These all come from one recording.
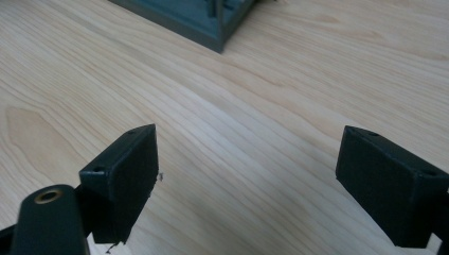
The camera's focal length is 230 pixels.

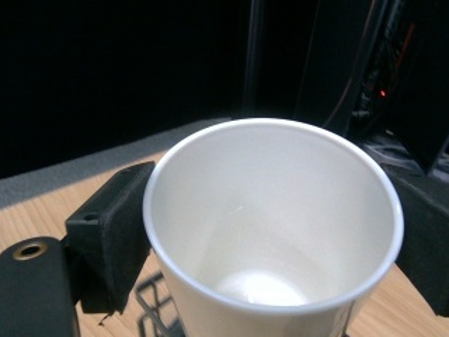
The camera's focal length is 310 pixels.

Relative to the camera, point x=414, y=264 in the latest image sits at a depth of 7.8 centimeters.
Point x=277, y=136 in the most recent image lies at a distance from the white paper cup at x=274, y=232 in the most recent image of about 5.0 centimeters.
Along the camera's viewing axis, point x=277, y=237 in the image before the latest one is 11.3 centimeters out.
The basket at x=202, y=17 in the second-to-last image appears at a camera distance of 18.4 centimeters.
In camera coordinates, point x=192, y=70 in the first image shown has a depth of 17.6 centimeters.
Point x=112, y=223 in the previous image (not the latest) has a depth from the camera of 6.5 centimeters.
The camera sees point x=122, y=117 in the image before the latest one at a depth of 15.6 centimeters.
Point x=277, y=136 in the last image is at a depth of 10.7 centimeters.
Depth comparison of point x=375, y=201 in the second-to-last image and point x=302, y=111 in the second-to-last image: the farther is point x=302, y=111 in the second-to-last image.
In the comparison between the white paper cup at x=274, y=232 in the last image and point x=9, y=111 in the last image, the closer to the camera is the white paper cup at x=274, y=232 in the last image.
